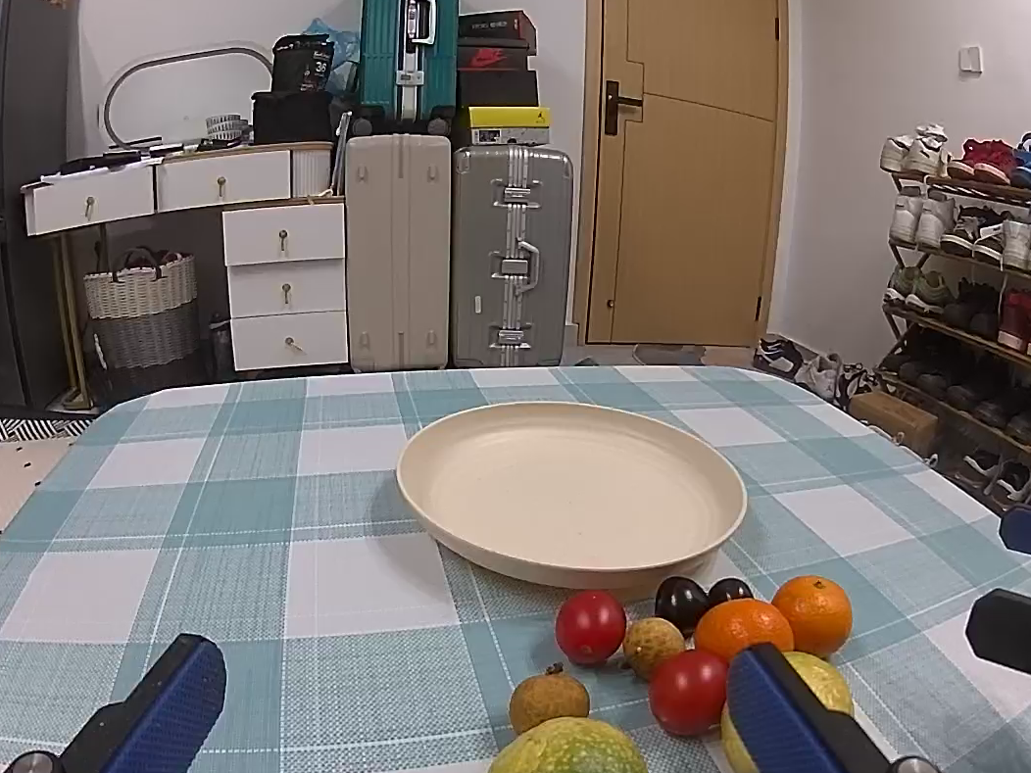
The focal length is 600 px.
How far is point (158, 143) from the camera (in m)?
1.64
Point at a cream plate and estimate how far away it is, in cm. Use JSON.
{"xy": [537, 492], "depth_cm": 37.8}
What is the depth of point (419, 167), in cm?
150.3
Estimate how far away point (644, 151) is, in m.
2.06
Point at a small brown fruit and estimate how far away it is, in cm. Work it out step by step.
Position in the image: (548, 695)
Edges: (508, 707), (584, 687)
Size in the image = sqrt((584 - 508)^2 + (707 - 687)^2) = 79 px
Physical size ≈ 2.8 cm
Distance from the camera = focal length * physical size / size in the image = 600 * 2.8 / 79 = 21.3 cm
